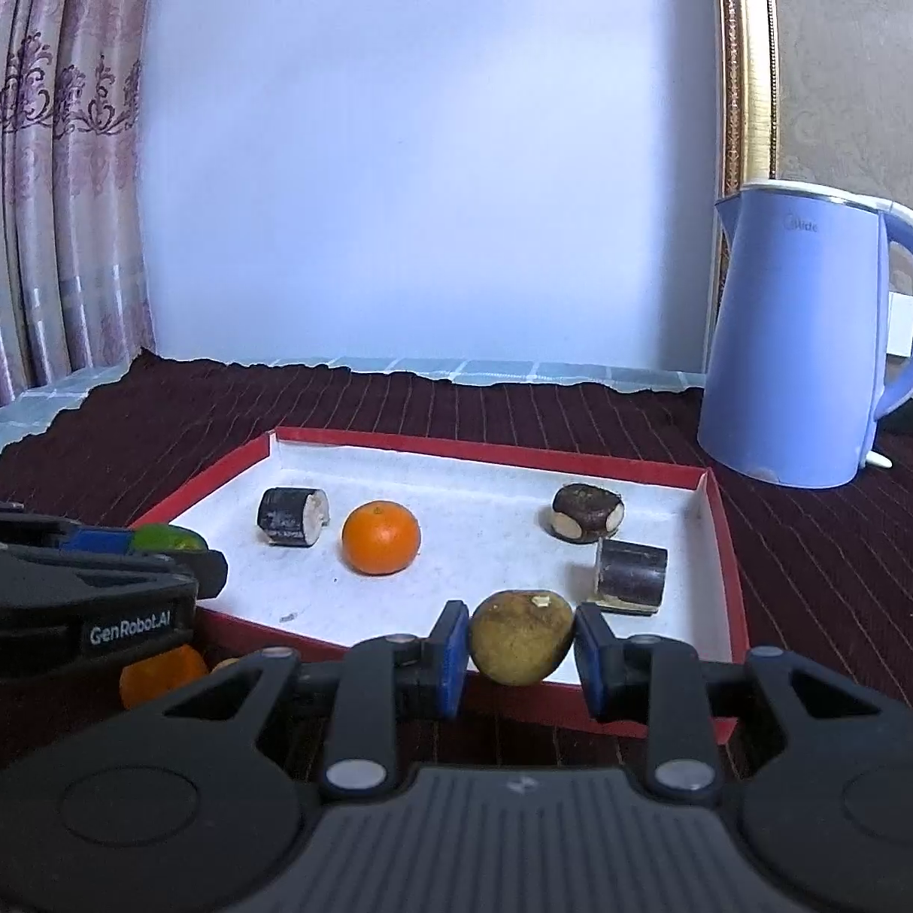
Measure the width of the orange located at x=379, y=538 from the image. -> 4.3cm.
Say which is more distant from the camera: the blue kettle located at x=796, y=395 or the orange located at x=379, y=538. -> The blue kettle.
